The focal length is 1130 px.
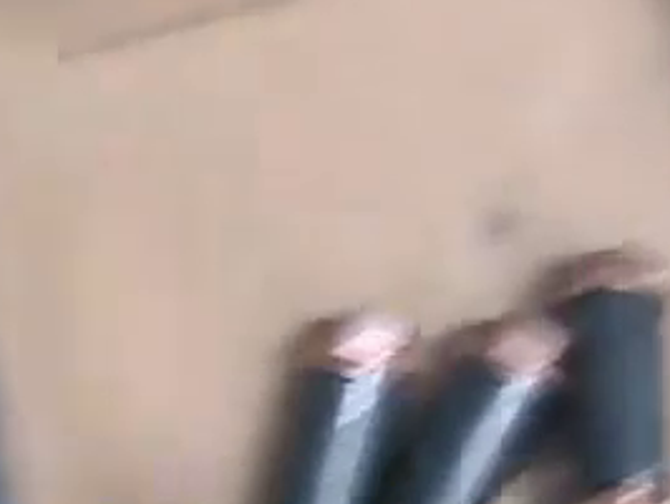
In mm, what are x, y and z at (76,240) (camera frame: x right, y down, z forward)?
(-50, -2, 233)

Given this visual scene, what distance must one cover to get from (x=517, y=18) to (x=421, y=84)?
2.4cm

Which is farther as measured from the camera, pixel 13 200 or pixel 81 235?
pixel 81 235

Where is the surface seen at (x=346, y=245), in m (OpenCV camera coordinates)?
(0.002, -0.001, 0.226)

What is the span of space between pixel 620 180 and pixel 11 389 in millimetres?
117

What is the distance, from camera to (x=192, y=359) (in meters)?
0.225

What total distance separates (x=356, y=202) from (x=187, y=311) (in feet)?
0.129

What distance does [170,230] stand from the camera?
23.4 centimetres

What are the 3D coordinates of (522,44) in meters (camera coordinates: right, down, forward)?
(0.038, -0.042, 0.231)

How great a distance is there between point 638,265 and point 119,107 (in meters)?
0.110

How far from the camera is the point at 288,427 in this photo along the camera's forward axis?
8.56 inches

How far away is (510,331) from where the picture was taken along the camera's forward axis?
0.204 meters

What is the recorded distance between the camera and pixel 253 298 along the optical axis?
226mm

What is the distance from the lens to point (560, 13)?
23.1 centimetres

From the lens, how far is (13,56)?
9.32 inches

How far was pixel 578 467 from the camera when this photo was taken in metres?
0.201

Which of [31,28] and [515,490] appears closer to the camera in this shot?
[515,490]

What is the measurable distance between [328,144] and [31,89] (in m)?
0.059

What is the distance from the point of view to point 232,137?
0.237 meters

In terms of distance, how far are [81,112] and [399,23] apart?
67 mm
